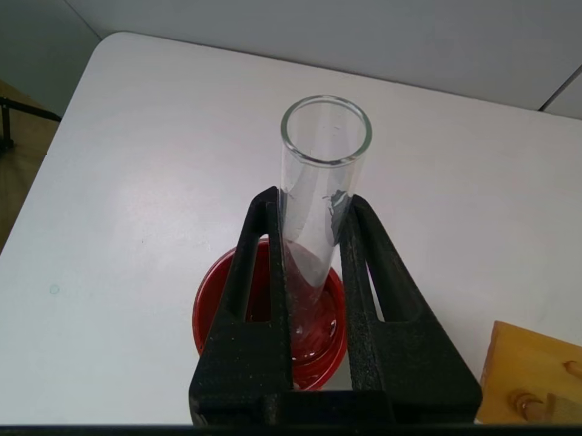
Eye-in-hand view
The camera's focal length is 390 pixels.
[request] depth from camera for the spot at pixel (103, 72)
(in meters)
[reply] 0.367 metres
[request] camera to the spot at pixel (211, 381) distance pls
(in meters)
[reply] 0.071 metres
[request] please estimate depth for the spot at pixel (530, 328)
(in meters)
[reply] 0.266 metres
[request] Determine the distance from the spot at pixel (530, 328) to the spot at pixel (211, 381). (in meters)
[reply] 0.265 metres
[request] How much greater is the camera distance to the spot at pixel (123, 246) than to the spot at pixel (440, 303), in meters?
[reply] 0.044 metres
